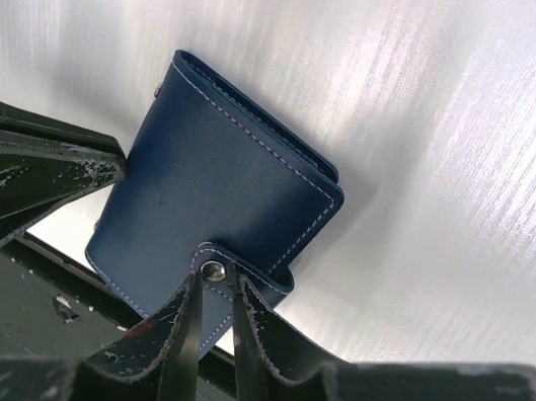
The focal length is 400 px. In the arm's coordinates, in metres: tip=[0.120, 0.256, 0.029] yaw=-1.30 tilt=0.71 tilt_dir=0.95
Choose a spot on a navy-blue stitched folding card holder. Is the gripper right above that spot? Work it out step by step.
Navy-blue stitched folding card holder: at (223, 189)
Spot straight below the gripper: (218, 281)
Error right in the picture ≈ 0.000 m
Error up in the picture ≈ 0.035 m
Picture right, in the arm's axes = (cos(yaw), sin(yaw)) = (cos(-1.30), sin(-1.30)) = (0.267, -0.964)
Picture up, in the arm's axes = (-sin(yaw), cos(yaw)) = (0.964, 0.267)
Move = error right · picture right + error up · picture up = 0.000 · (0.267, -0.964) + 0.035 · (0.964, 0.267) = (0.034, 0.009) m
Goal = tip + move = (0.120, 0.256) + (0.034, 0.009) = (0.154, 0.265) m
Distance to move = √(0.034² + 0.009²) = 0.035 m
Lined up (within 0.02 m)? 0.035 ≥ 0.02, so no
